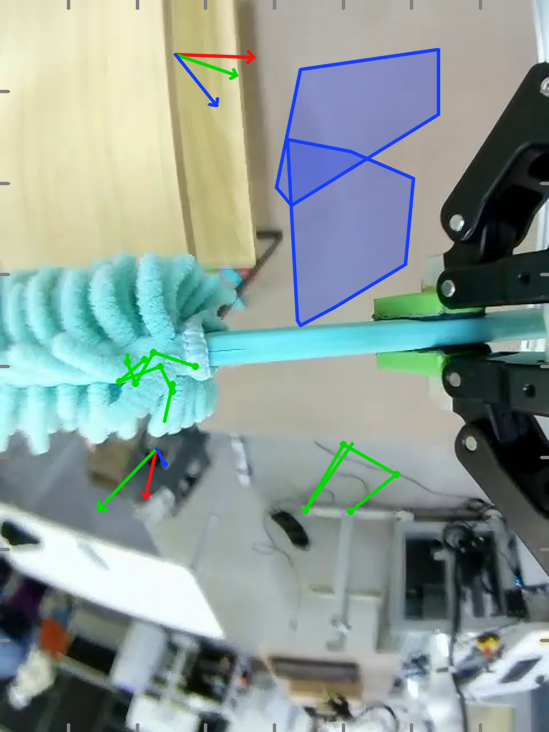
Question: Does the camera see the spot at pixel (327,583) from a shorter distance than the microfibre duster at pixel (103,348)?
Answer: nope

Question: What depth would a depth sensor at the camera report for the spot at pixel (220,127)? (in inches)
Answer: It's 15.4in away.

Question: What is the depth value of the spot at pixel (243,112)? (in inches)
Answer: It's roughly 15.0in from the lens.

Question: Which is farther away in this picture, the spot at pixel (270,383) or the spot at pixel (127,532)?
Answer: Farther: the spot at pixel (127,532)

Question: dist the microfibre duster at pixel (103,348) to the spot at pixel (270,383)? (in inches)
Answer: roughly 25.3in

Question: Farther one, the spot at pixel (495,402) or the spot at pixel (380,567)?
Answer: The spot at pixel (380,567) is farther.

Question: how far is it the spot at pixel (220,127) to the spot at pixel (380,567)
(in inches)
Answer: My estimate is 102.8in.

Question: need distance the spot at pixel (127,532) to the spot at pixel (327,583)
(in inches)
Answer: roughly 58.1in

